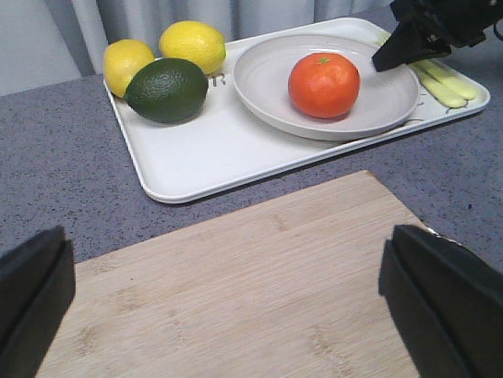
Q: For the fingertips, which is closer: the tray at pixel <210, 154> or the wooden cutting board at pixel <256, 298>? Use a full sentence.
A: Among the tray at pixel <210, 154> and the wooden cutting board at pixel <256, 298>, the end effector's fingertips are closer to the wooden cutting board.
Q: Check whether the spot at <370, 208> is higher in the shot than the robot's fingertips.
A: Yes.
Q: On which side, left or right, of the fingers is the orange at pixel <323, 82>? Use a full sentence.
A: To grasp the orange at pixel <323, 82>, the jaws have to slide right.
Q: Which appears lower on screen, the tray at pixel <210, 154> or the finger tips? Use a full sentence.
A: The finger tips are lower in the picture.
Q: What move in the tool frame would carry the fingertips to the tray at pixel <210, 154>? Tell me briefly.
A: You'd move 0.011 m left, 0.084 m down and 0.312 m forward.
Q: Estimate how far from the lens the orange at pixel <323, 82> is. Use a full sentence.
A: Along the camera's viewing axis, the orange at pixel <323, 82> is 0.431 m out.
